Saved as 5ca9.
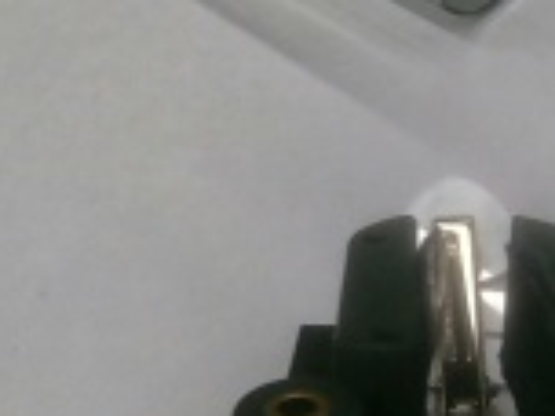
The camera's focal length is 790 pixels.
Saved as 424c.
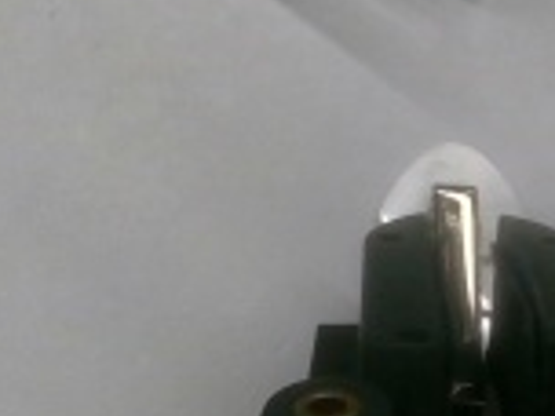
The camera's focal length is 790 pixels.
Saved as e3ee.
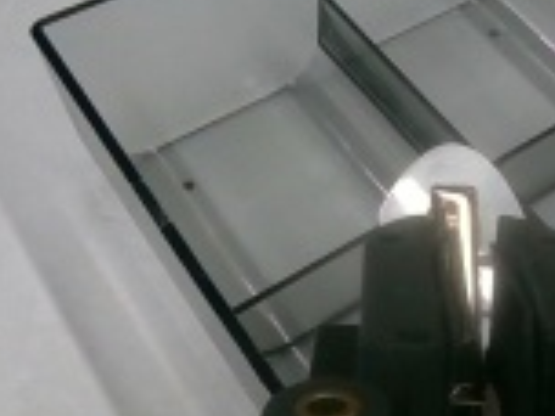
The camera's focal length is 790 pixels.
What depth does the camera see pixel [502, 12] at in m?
0.207 m
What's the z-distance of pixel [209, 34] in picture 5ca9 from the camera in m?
0.176 m
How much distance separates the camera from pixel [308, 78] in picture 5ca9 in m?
0.162 m
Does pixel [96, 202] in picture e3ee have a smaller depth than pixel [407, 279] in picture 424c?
no
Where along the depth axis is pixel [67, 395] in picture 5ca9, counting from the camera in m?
0.129 m
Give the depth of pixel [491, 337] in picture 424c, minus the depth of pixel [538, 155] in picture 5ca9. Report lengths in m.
-0.045 m
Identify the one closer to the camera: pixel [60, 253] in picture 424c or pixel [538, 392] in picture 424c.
pixel [538, 392] in picture 424c
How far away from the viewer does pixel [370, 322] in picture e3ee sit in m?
0.080 m
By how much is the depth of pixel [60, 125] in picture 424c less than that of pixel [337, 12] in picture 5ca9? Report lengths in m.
0.034 m
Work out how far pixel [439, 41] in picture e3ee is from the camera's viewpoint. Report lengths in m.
0.203 m
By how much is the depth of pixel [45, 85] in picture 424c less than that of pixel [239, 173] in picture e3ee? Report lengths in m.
0.041 m
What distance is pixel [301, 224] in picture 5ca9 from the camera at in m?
0.140 m
